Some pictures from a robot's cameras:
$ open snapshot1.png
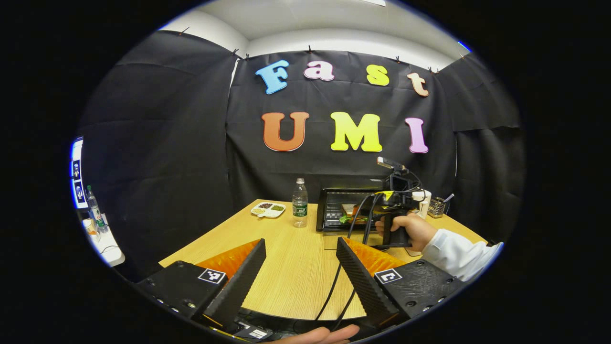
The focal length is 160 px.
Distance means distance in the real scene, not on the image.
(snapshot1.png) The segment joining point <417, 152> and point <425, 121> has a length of 30.0 centimetres.
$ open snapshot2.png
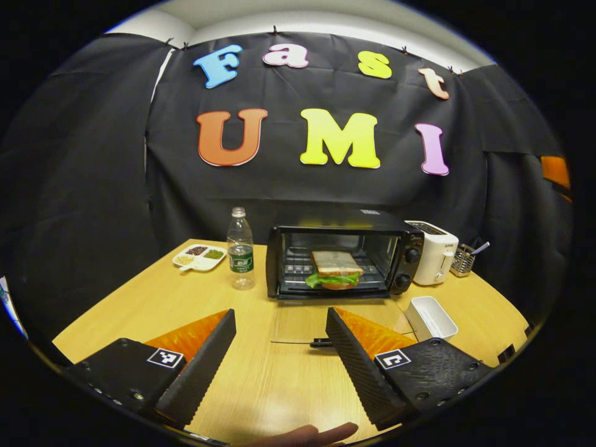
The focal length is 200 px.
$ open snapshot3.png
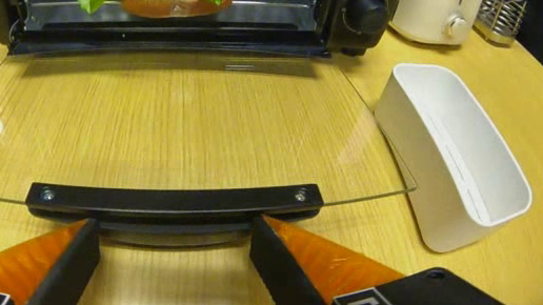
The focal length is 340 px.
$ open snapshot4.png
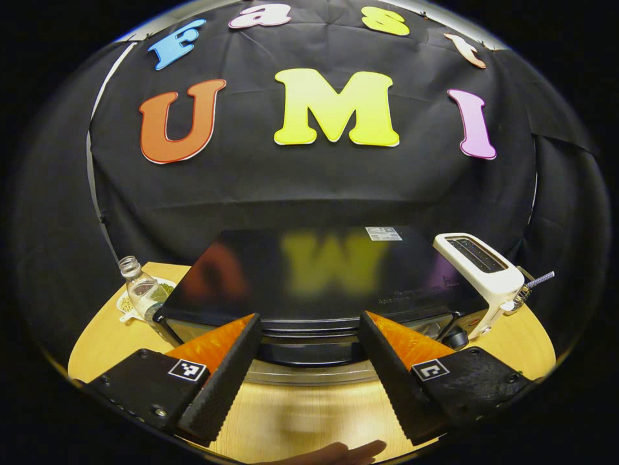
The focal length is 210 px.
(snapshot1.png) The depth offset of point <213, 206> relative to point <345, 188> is 32.0 centimetres.
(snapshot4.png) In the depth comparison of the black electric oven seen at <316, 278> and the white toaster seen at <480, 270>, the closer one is the black electric oven.
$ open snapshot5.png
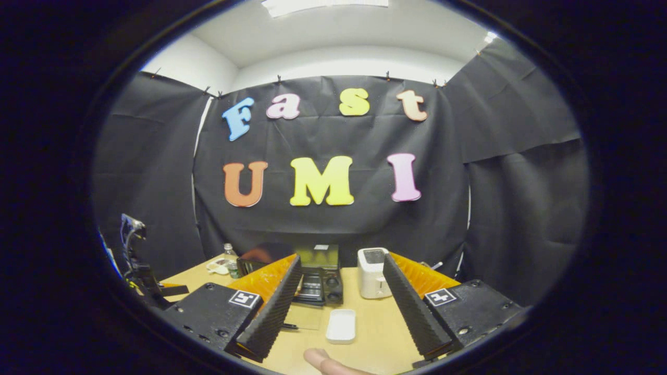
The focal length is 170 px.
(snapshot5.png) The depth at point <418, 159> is 84.6 centimetres.
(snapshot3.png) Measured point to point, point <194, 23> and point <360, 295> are 21.9 centimetres apart.
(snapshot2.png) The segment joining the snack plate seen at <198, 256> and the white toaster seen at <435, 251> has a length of 67.7 centimetres.
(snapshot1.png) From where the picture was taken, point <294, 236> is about 50.8 centimetres away.
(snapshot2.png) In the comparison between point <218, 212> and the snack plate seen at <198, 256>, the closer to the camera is the snack plate seen at <198, 256>.
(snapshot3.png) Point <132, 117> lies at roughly 20.8 centimetres from the camera.
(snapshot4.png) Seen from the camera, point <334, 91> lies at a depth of 42.9 centimetres.
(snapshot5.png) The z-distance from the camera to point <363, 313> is 38.4 centimetres.
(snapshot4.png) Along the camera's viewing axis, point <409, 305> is 14.2 centimetres out.
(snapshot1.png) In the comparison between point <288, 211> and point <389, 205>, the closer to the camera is point <389, 205>.
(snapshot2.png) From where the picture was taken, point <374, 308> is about 37.7 centimetres away.
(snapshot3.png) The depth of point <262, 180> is 19.7 centimetres.
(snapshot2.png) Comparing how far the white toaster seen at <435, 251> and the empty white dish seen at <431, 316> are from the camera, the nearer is the empty white dish.
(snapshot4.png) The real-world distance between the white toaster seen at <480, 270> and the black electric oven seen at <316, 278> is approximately 24.6 centimetres.
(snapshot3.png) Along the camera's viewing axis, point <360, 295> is 8.9 centimetres out.
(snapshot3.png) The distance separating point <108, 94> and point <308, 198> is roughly 16.2 centimetres.
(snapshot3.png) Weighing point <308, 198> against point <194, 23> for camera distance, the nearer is point <308, 198>.
